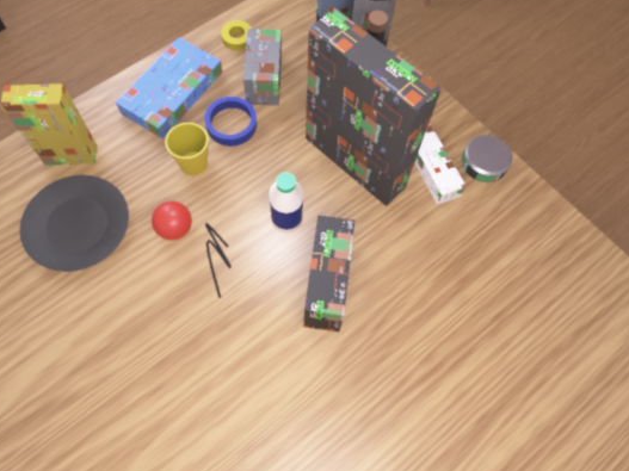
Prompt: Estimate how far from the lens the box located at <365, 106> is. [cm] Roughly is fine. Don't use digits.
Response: Eighty-seven centimetres

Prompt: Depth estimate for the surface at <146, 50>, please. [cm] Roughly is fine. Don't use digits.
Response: One hundred ninety-six centimetres

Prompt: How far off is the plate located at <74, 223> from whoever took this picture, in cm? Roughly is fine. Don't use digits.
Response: One hundred centimetres

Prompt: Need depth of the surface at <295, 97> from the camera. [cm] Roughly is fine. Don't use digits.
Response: One hundred thirteen centimetres

